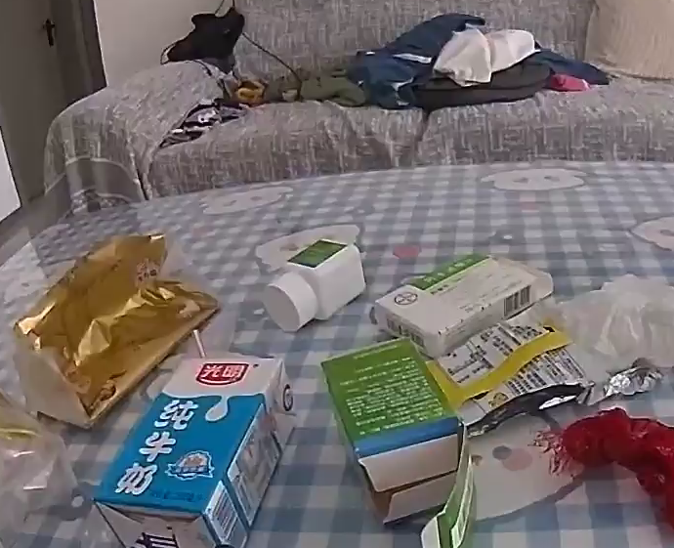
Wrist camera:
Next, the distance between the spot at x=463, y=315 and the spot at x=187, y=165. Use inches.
Close to 42.6 in.
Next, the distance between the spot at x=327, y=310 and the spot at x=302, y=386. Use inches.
Close to 2.9 in.
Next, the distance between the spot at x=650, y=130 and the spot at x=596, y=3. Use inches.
Close to 25.8 in.
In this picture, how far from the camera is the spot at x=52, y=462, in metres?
The depth is 0.308 m.
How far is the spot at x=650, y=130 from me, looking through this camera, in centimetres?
106.8 cm or so.
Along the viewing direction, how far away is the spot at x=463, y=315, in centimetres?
About 36.4 cm.
